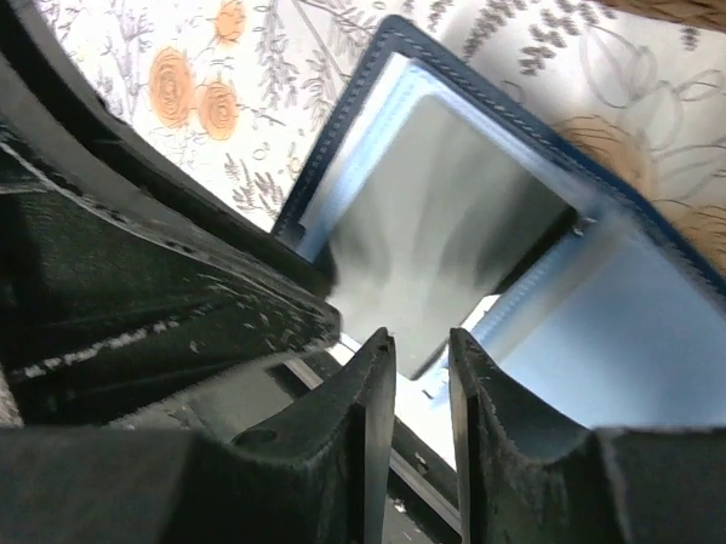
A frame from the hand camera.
Query: The spot at pixel (x=7, y=371) or the spot at pixel (x=552, y=49), which one's closer?
Result: That's the spot at pixel (x=7, y=371).
Query: The spot at pixel (x=509, y=175) or the spot at pixel (x=387, y=196), which one's closer?
Result: That's the spot at pixel (x=509, y=175).
Query: The spot at pixel (x=6, y=290) or the spot at pixel (x=447, y=525), which one's closer?
Result: That's the spot at pixel (x=6, y=290).
Query: What's the range from the camera to the spot at pixel (x=433, y=407)?
Result: Looks like 7.7 in.
Query: What's the spatial distance between the spot at pixel (x=433, y=407) and the spot at pixel (x=6, y=290)?
Result: Best guess: 5.4 in.
Query: How far is it from the spot at pixel (x=447, y=525) over to the spot at pixel (x=509, y=175)?
Result: It comes to 5.7 in.
Query: Can you measure the spot at pixel (x=387, y=196) to the spot at pixel (x=7, y=371)?
Result: Straight line: 3.9 in.
